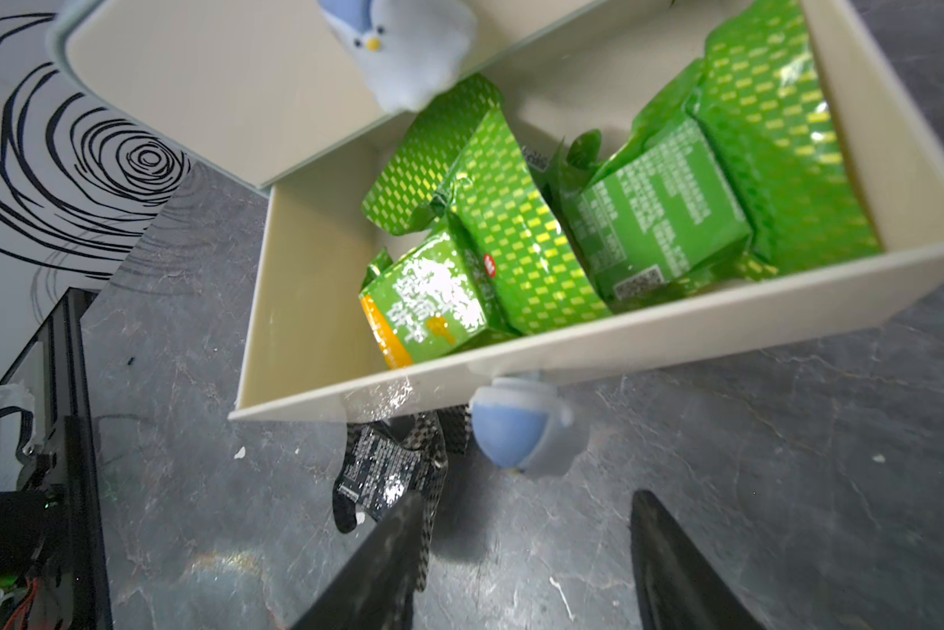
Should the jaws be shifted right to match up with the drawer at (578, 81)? yes
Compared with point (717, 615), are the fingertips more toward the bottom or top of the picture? top
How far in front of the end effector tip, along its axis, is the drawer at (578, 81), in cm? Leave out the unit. 10.2
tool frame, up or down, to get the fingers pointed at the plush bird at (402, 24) up
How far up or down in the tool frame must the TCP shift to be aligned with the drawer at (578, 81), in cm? 8.7 up
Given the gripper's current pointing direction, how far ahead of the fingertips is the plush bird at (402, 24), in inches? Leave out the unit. 1.0
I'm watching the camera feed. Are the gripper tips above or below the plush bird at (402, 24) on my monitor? below
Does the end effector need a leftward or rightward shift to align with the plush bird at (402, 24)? left
